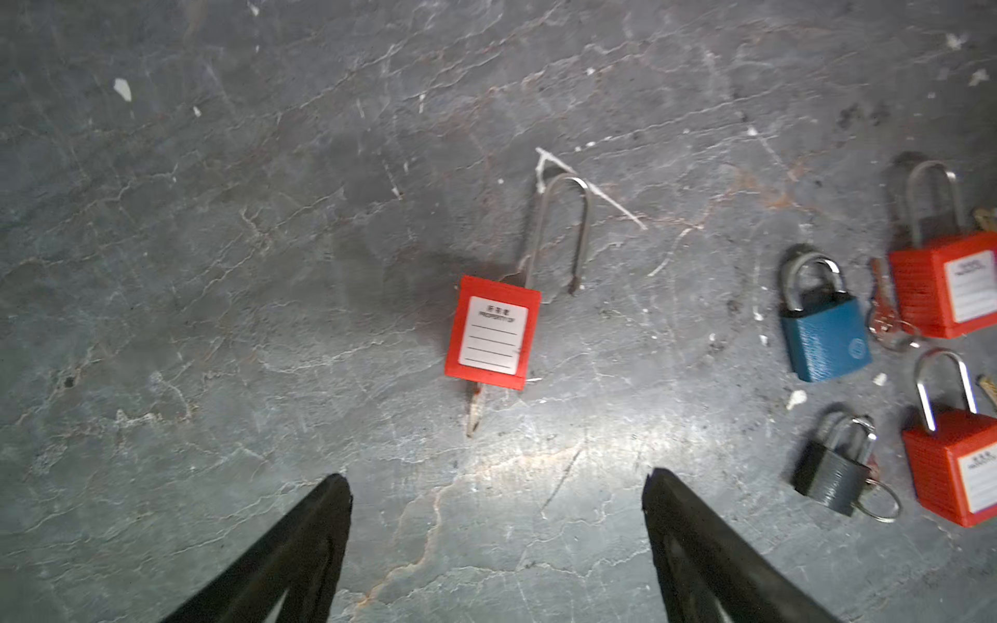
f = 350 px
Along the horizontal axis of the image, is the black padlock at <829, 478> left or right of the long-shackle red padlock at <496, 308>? right
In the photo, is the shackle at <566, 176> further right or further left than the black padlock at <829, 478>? left
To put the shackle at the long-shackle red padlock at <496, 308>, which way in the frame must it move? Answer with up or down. down
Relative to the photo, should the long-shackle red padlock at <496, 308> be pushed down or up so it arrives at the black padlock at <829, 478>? down
